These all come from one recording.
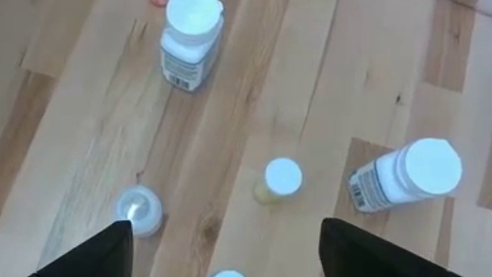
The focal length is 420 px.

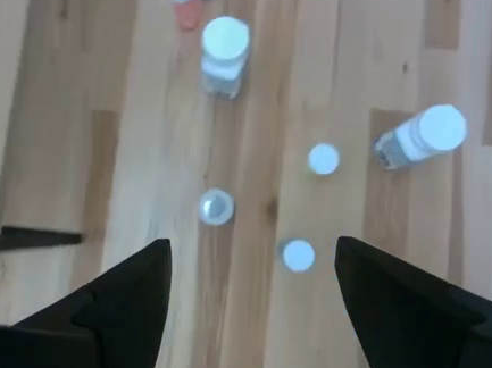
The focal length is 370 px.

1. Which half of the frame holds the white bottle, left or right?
Right
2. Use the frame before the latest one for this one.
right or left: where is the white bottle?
Right
